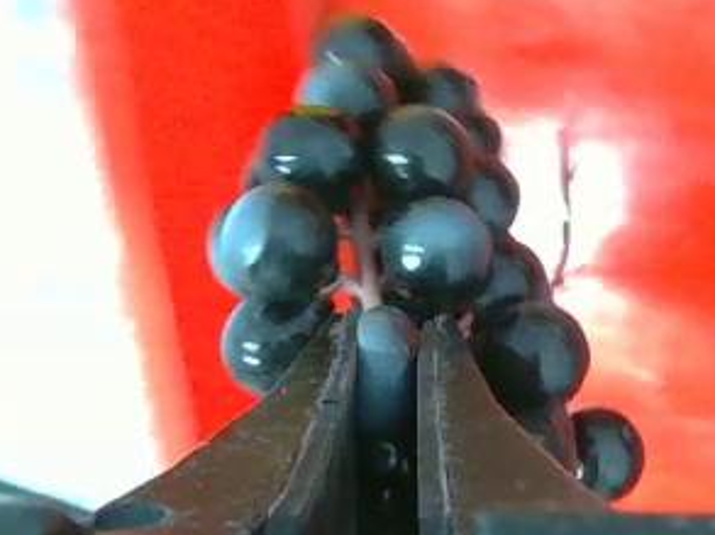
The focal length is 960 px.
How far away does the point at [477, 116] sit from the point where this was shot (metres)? 0.18
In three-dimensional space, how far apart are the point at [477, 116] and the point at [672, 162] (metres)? 0.08
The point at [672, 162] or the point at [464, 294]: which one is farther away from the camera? point at [672, 162]
